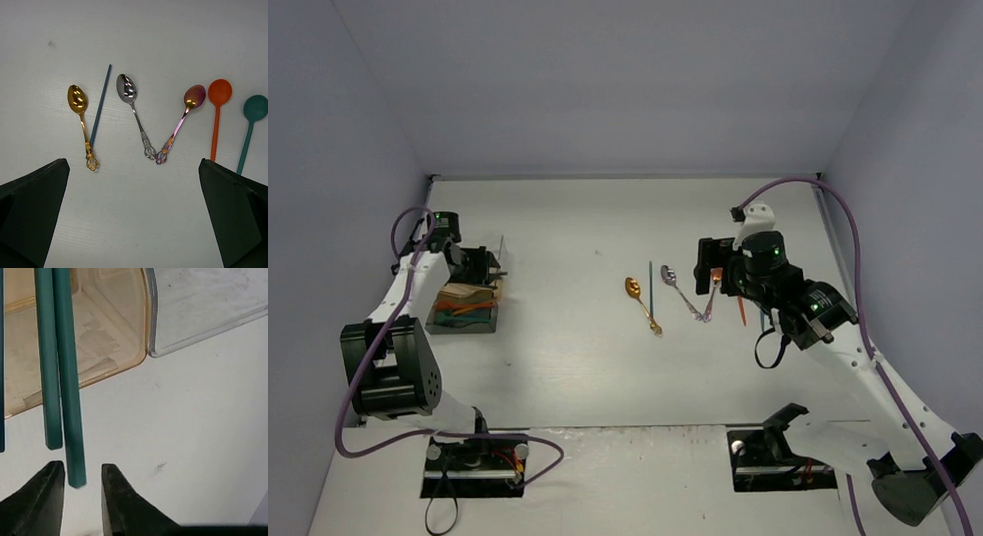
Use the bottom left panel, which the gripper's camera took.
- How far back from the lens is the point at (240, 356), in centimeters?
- approx. 33.5 centimeters
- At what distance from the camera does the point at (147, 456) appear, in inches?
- approx. 14.4 inches
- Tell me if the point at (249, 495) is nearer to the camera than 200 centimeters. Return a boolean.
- true
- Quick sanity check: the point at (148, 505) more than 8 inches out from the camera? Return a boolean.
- false
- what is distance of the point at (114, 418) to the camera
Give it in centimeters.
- approx. 29.7 centimeters
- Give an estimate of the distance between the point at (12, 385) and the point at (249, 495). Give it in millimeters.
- approx. 581 millimeters
